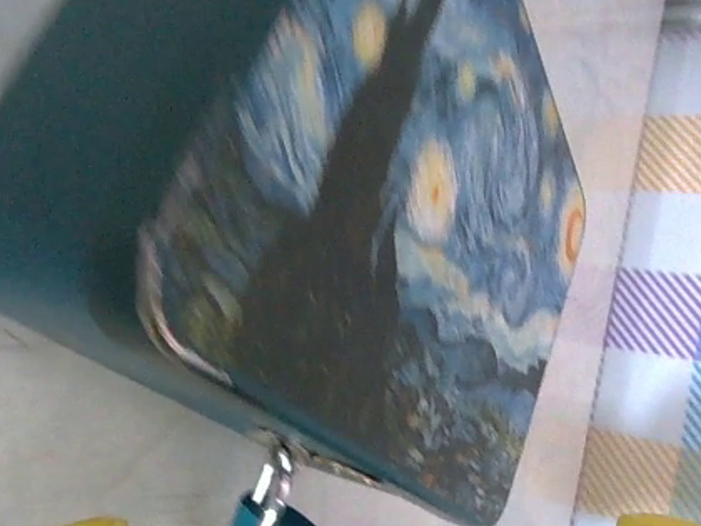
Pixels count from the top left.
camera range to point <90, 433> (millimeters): 167
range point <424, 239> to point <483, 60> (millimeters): 48
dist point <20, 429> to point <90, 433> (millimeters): 19
